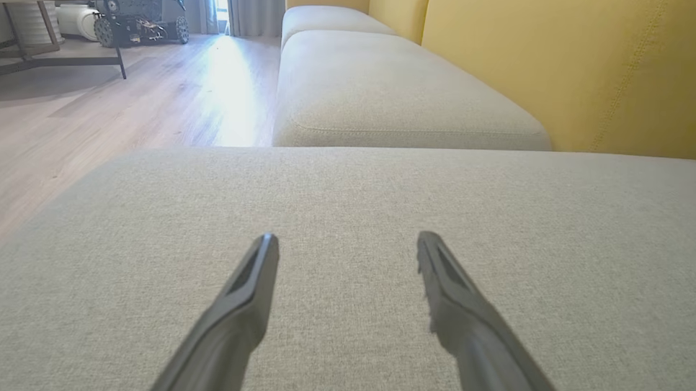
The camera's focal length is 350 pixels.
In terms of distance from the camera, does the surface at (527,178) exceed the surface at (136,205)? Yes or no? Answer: yes
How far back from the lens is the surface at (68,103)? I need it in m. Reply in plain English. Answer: The surface at (68,103) lies at roughly 1.60 m from the camera.
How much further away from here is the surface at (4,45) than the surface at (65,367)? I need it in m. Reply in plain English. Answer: The front-to-back separation from the surface at (65,367) back to the surface at (4,45) is 1.93 m.
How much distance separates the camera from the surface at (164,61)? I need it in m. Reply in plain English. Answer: The estimated depth of the surface at (164,61) from the camera is 2.38 m.
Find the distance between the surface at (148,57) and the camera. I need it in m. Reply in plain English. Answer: Looking through the camera, the surface at (148,57) is about 2.45 m away.
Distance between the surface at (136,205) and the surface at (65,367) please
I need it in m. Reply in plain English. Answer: The distance of the surface at (136,205) from the surface at (65,367) is about 0.17 m.
